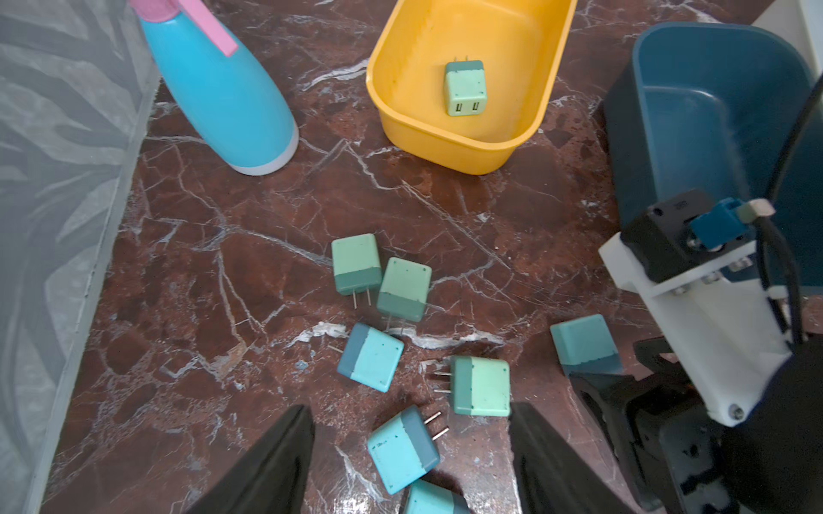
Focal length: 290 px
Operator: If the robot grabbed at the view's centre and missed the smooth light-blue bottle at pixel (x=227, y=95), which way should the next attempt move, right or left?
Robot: left
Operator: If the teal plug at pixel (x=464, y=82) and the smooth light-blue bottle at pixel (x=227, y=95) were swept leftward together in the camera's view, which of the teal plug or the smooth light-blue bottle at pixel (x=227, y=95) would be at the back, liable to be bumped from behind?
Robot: the teal plug
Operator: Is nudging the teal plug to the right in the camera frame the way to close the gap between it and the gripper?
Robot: no
